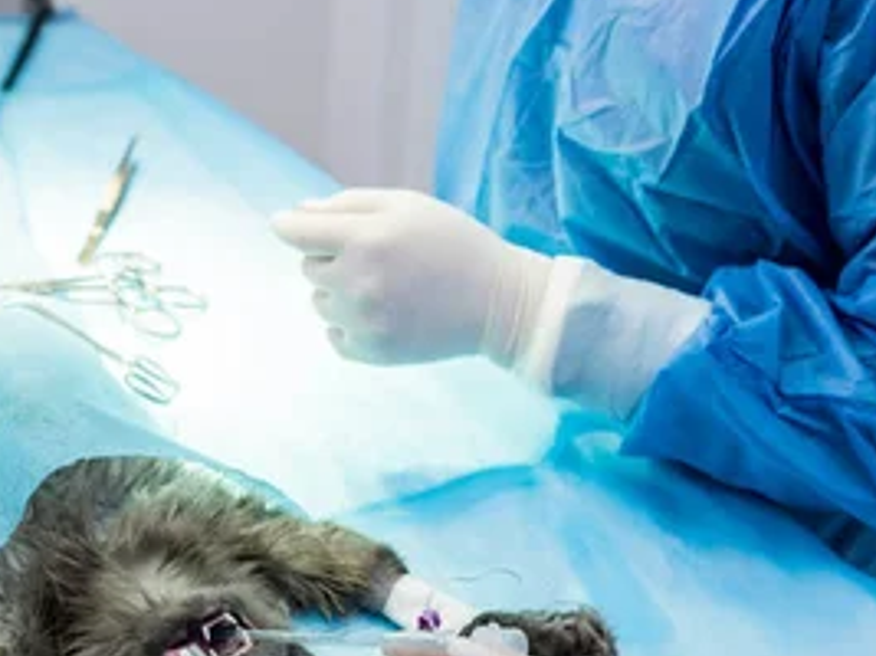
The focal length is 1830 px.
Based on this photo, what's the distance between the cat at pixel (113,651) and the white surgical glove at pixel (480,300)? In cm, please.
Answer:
About 27.3 cm, straight-line.
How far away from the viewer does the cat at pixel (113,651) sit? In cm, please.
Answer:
Its depth is about 80.1 cm.
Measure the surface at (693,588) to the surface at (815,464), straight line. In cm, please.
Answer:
roughly 7.9 cm
